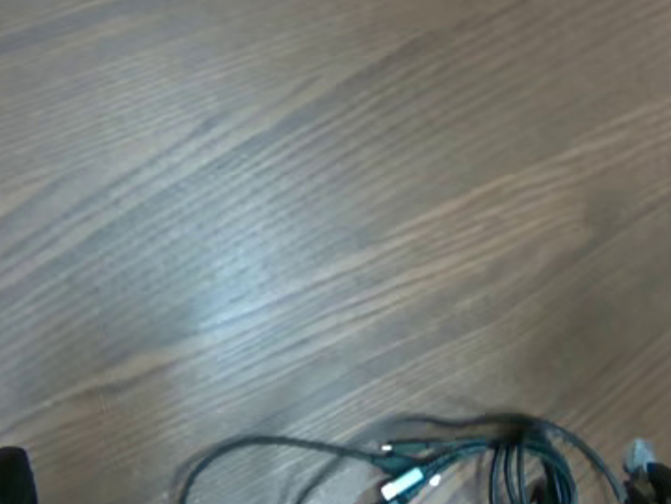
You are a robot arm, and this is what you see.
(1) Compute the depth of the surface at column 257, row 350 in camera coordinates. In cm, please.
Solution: ~38.9 cm
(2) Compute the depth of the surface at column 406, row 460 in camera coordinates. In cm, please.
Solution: ~39.9 cm
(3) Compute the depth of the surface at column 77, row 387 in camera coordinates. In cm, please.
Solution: ~35.9 cm
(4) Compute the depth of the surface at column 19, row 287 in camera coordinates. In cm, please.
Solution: ~35.9 cm
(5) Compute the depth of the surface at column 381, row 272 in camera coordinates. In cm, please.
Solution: ~41.8 cm
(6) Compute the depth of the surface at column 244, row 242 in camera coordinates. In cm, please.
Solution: ~39.6 cm
